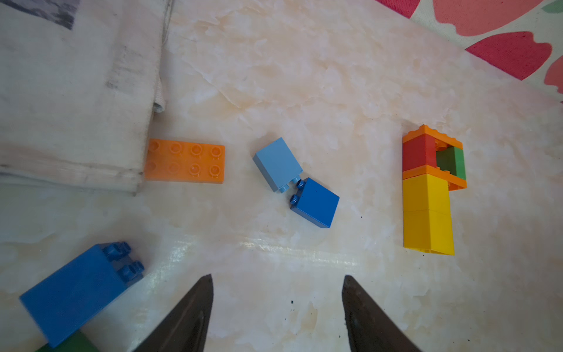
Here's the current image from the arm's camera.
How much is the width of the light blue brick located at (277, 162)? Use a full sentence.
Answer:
The real width of the light blue brick located at (277, 162) is roughly 1.4 inches.
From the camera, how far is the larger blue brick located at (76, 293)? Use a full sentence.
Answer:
The range from the camera to the larger blue brick located at (76, 293) is 4.5 inches.
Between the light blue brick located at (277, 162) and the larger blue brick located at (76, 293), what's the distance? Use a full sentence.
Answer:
Measured point to point, the light blue brick located at (277, 162) and the larger blue brick located at (76, 293) are 6.2 inches apart.
